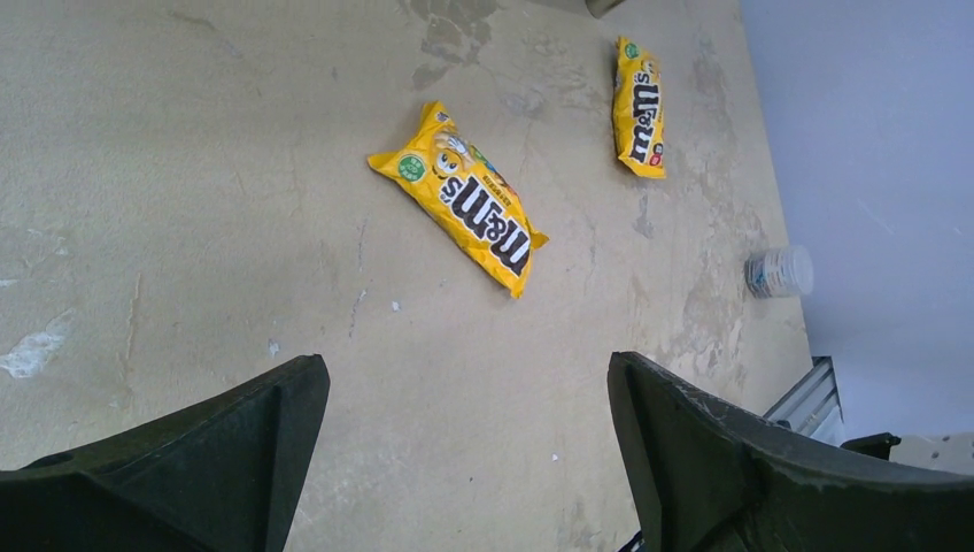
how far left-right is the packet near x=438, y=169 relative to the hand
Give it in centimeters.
Left: 2.5 cm.
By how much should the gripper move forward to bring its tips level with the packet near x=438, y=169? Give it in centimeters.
16.3 cm.
